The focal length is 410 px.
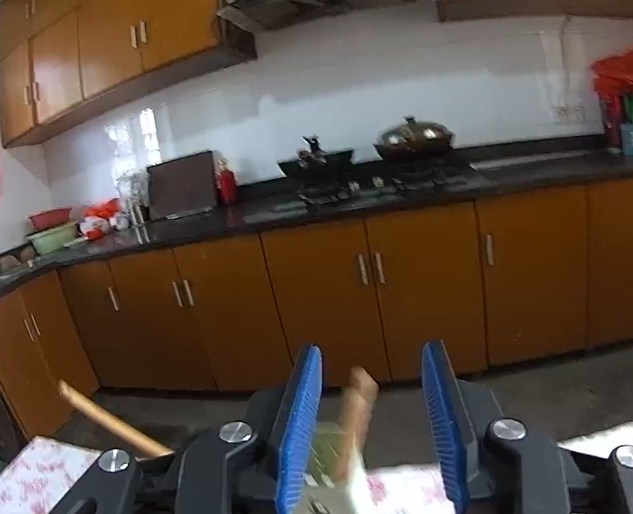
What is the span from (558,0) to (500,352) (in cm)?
146.2

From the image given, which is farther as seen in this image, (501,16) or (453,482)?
(501,16)

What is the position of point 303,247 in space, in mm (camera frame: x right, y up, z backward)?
(-45, 34, -1432)

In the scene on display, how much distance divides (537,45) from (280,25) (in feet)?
3.95

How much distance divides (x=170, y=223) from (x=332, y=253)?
907 mm

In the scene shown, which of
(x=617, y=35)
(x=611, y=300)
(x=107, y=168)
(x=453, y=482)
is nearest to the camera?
(x=453, y=482)

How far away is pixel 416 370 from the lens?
1492mm

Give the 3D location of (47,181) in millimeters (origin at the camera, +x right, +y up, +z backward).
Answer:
(-1814, 481, -2287)

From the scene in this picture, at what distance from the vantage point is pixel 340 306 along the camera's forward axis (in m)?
1.47

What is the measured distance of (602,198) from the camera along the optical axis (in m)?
1.16

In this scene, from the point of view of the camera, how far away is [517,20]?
151.0 cm

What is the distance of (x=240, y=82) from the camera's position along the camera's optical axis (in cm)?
187.9

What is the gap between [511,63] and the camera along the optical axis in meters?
1.58

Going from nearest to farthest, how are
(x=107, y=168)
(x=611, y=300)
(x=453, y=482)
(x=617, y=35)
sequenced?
(x=453, y=482) → (x=611, y=300) → (x=617, y=35) → (x=107, y=168)

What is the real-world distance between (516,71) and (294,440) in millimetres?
1962

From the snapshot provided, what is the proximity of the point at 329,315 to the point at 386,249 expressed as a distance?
324mm

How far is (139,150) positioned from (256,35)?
2.931ft

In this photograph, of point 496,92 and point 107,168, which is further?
point 107,168

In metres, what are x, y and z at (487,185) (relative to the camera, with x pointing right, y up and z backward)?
(0.553, 0.234, -1.252)

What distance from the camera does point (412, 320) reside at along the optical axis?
1432 mm

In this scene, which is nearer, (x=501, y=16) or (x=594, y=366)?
(x=594, y=366)

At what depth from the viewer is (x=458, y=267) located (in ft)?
4.40

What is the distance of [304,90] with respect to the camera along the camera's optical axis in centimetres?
182.3
